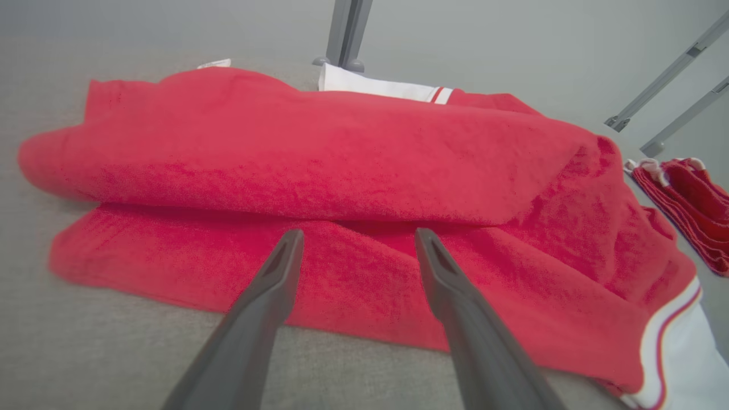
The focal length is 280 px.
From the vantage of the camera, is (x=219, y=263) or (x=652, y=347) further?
(x=652, y=347)

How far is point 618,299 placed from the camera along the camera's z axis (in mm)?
151

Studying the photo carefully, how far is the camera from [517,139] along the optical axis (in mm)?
162

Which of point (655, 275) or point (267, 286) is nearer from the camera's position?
point (267, 286)

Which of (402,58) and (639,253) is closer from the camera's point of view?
(639,253)

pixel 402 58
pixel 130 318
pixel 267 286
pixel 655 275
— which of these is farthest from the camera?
pixel 402 58

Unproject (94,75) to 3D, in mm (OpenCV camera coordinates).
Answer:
(-188, -99, 185)

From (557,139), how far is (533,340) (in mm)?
118

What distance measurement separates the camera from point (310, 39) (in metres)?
0.542

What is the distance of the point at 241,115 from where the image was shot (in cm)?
14.7

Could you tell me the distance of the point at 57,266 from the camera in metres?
0.106

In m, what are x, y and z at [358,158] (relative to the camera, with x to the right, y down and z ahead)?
(-0.003, -0.029, 0.136)

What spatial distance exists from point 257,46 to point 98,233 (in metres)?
0.539

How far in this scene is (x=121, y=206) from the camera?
0.124m

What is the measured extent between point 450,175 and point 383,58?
574mm

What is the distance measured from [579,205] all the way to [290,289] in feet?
0.586

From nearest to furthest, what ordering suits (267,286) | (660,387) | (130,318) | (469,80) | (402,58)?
(267,286), (130,318), (660,387), (402,58), (469,80)

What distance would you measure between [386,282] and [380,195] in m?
0.041

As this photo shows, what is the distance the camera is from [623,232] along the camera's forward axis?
165mm

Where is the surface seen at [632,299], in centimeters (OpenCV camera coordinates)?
(15.7, 4.9, 15.7)

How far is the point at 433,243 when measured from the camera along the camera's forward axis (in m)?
0.096

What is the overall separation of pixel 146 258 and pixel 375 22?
61.0 centimetres

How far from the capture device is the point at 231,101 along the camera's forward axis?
15.7 centimetres
